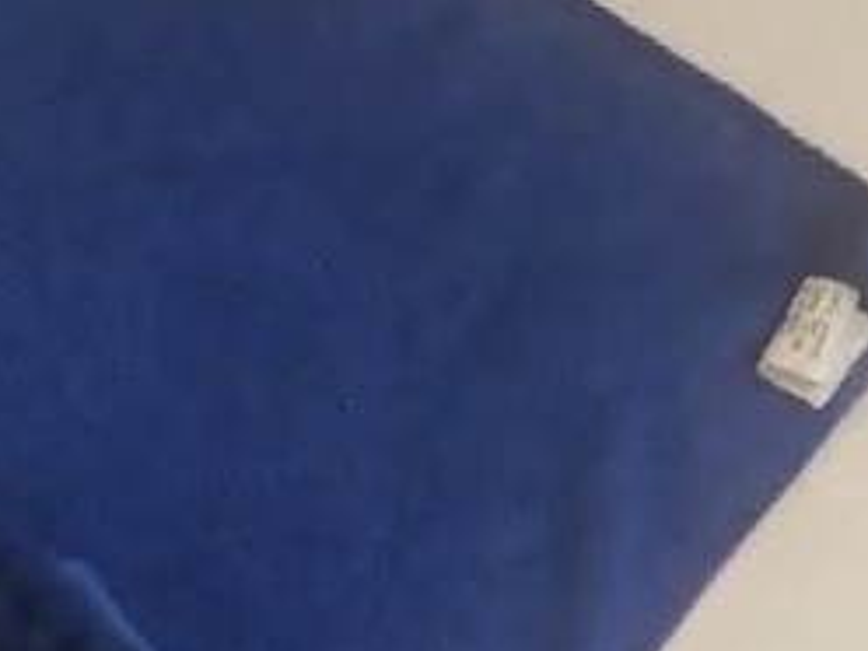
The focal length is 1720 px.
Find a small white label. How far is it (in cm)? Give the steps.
Pixel: (817, 337)
Edge pixels: (786, 391), (856, 286)
Size in pixels = √((856 - 786)² + (391 - 286)²) = 126 px
Physical size ≈ 3.1 cm
Distance = focal length × physical size / size in pixels = 1720 × 3.1 / 126 = 42.3 cm
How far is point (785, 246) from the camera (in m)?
0.41
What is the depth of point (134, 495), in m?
0.38
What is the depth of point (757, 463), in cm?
39.3
